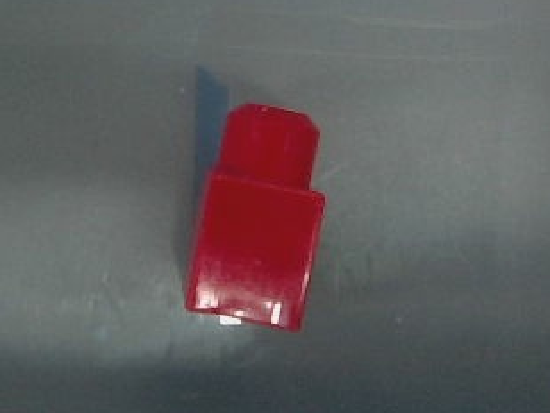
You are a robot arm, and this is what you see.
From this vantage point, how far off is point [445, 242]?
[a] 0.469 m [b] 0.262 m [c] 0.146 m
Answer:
b
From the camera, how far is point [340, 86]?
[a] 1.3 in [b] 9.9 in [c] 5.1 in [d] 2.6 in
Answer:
b
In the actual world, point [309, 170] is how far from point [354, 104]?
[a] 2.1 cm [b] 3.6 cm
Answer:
b
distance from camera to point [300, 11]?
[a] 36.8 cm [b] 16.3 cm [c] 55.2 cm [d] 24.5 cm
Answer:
d
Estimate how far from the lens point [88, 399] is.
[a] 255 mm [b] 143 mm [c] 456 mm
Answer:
a
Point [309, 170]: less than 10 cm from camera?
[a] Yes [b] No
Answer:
b
